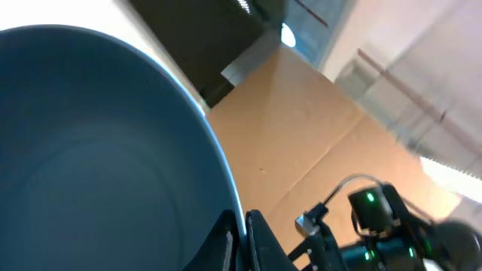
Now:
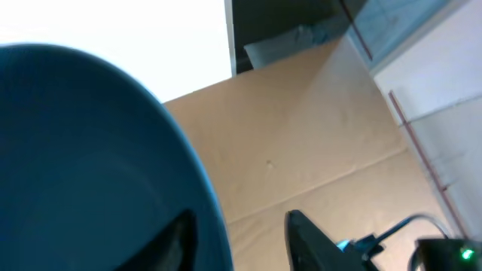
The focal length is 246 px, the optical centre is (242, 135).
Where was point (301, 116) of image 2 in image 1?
[272, 123]
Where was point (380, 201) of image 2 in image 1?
[359, 165]
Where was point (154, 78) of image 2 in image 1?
hidden
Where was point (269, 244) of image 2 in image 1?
[285, 233]
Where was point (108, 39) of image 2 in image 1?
hidden
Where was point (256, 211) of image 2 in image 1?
[266, 212]
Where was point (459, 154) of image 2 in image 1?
[442, 81]
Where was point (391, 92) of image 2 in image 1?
[359, 50]
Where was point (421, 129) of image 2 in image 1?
[403, 71]
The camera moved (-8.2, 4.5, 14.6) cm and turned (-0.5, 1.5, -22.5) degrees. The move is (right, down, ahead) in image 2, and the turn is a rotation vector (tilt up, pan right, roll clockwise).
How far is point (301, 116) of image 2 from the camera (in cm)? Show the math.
Same point in image 1: (272, 123)
Lens distortion: small
With the camera's turn undone = (272, 123) rotated by (0.5, -1.5, 22.5) degrees = (268, 132)
Shift in x = 268 - 301 = -33 px
Pixels from centre = 268 - 242 = 26 px
Depth = (focal length * move right - pixels from centre * move ahead) / shift = (246 * (-8.2) - 26 * 14.6) / (-33) = (-2017.2 - 379.6) / (-33) = -2396.8 / (-33) = 72.6 cm
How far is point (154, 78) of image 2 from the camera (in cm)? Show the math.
Same point in image 1: hidden, so can't triangulate
Depth: about 60.2 cm
